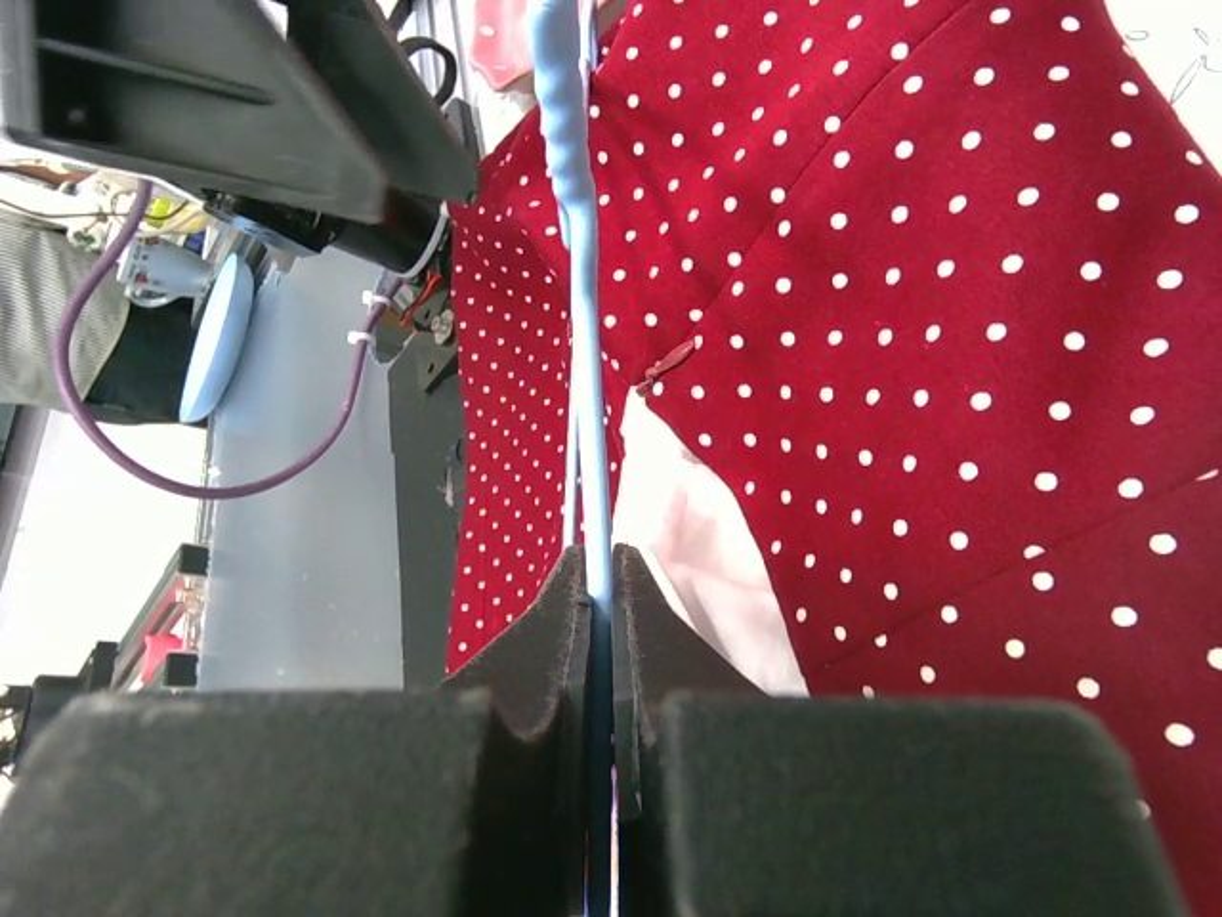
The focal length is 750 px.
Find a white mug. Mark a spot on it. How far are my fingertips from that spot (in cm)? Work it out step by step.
Where the fingertips would meet: pixel (604, 563), depth ≈ 14.9 cm
White mug: pixel (159, 272), depth ≈ 91.3 cm
Ahead = object depth - fingertip depth = 91.3 - 14.9 = 76.4 cm
Right of the fingertips ≈ -55.5 cm
Down from the fingertips ≈ -25.8 cm
Distance = √(ahead² + right² + down²) = √(76.4² + (-55.5)² + (-25.8)²) = 97.9 cm
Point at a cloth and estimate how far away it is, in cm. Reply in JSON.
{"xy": [909, 266], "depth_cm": 14.6}
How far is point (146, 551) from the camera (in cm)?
194.3
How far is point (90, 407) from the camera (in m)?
1.222
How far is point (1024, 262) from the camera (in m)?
0.129
